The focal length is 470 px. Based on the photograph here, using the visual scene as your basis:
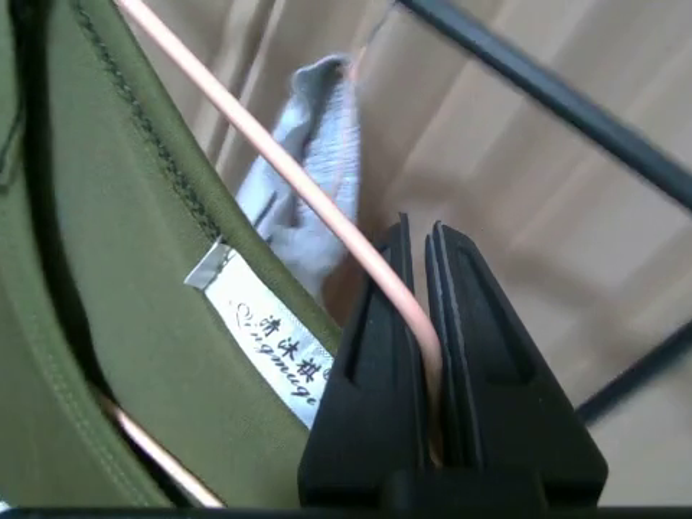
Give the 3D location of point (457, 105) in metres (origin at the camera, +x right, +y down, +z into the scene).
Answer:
(0.132, -0.181, 0.540)

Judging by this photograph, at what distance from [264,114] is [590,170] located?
1.510 ft

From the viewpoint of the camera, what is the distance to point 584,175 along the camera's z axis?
51.4 centimetres

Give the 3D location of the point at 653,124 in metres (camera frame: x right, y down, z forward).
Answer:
(0.320, -0.141, 0.457)

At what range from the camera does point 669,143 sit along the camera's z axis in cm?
46.0

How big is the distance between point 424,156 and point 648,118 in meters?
0.252

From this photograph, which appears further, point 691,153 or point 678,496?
point 678,496

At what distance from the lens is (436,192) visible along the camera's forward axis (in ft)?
1.999

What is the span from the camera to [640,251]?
1.721 ft

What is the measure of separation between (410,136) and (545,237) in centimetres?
21.4

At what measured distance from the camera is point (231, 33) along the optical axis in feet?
2.157

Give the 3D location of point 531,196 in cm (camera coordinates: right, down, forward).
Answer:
(22.7, -7.7, 55.5)

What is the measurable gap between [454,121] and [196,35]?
386 millimetres

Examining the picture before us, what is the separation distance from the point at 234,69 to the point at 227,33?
0.049 m

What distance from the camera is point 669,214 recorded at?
1.614 feet

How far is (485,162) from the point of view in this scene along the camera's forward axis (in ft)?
1.837

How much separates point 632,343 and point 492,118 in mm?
352

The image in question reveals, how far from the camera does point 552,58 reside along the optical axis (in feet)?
1.546

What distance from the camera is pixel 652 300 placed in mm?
547
